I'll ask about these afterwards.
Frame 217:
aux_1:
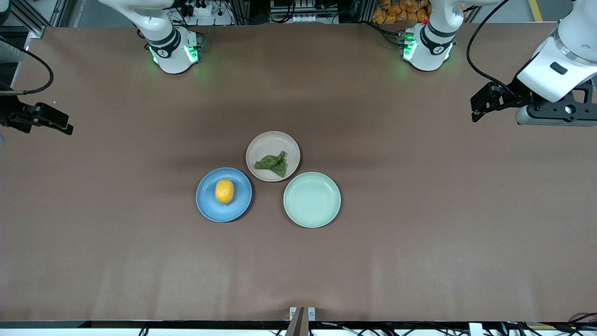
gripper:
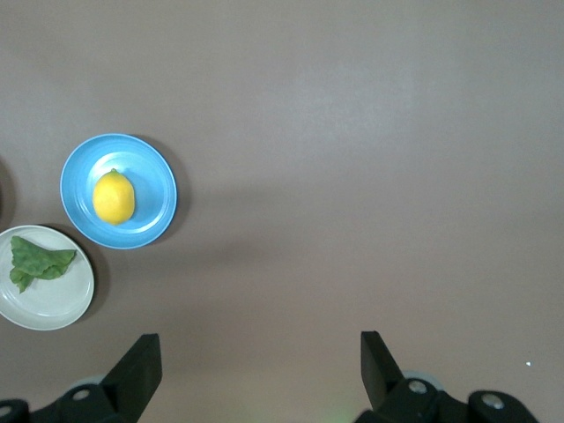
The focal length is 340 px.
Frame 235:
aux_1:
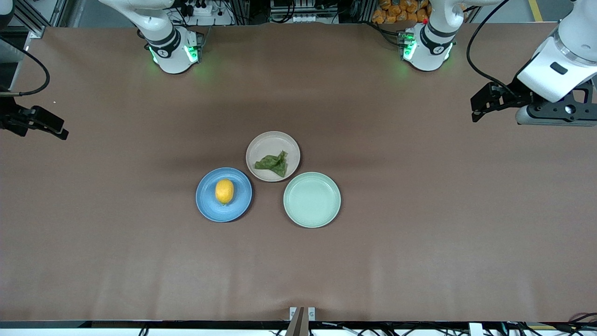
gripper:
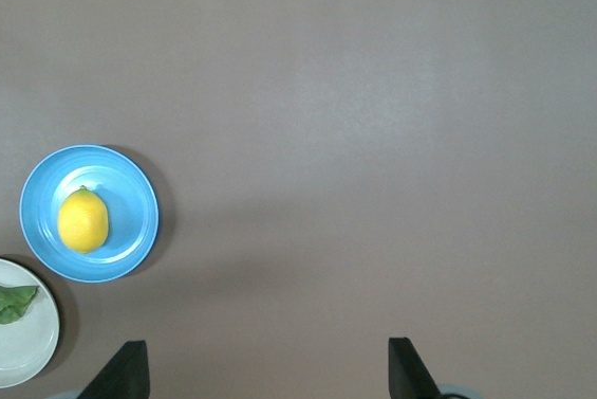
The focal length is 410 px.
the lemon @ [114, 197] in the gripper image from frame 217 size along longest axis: 3.5 inches
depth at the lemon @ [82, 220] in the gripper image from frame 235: 21.3 inches
